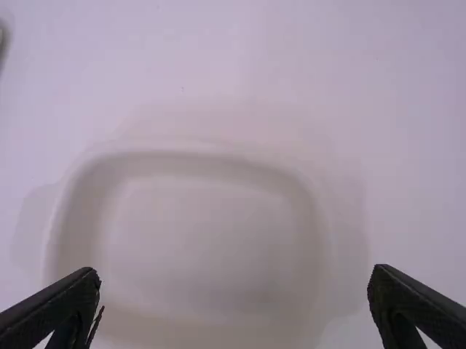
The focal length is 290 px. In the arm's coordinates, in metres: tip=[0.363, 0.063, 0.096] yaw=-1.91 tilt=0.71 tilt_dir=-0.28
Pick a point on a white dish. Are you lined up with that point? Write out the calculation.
White dish: at (197, 233)
Where the gripper would land, going straight down: (245, 264)
Error right in the picture ≈ -0.037 m
Error up in the picture ≈ 0.024 m
Picture right, in the arm's axes = (cos(yaw), sin(yaw)) = (cos(-1.91), sin(-1.91)) = (-0.333, -0.943)
Picture up, in the arm's axes = (-sin(yaw), cos(yaw)) = (0.943, -0.333)
Move = error right × picture right + error up × picture up = -0.037 × (-0.333, -0.943) + 0.024 × (0.943, -0.333) = (0.035, 0.027) m
New position = tip + move = (0.363, 0.063) + (0.035, 0.027) = (0.398, 0.090) m
Distance to move = √(0.035² + 0.027²) = 0.044 m
Lined up (within 0.02 m)? 0.044 ≥ 0.02, so no
